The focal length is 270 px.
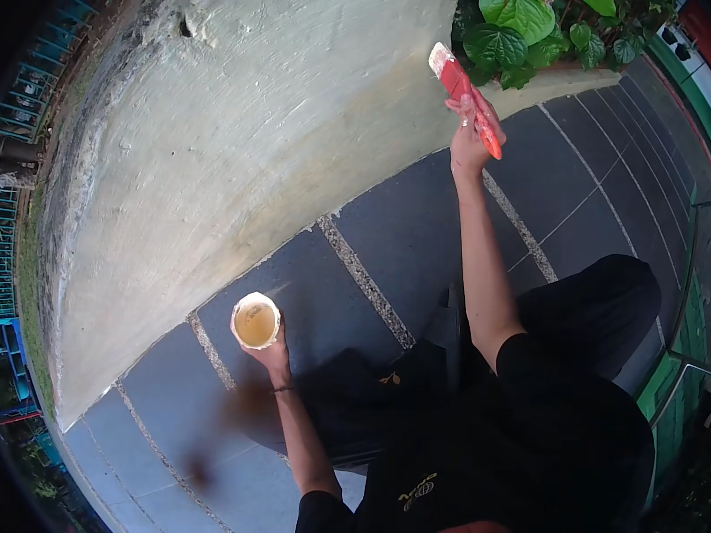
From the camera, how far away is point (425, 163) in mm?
663

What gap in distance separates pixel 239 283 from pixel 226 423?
1.203ft

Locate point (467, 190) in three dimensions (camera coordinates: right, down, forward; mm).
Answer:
(155, -108, 348)

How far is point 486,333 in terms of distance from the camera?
36.0cm

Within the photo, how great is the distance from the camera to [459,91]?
0.914 ft

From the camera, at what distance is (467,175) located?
33.8cm

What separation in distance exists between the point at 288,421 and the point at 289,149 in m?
0.451

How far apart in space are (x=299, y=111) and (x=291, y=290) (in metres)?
0.414

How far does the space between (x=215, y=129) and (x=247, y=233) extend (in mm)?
273

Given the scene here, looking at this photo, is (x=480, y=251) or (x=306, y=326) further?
(x=306, y=326)

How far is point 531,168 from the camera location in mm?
648

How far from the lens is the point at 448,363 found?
1.679ft

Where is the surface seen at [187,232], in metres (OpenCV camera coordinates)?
(-0.255, -0.050, 0.353)

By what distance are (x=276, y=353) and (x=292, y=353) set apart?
0.574 ft

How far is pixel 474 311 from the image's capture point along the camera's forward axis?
14.89 inches

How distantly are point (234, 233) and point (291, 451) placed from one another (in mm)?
408

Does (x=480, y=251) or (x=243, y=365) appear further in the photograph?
(x=243, y=365)

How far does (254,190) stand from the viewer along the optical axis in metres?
0.396

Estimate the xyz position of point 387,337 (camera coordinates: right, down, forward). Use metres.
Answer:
(0.071, 0.163, 0.610)

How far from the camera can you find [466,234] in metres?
0.376
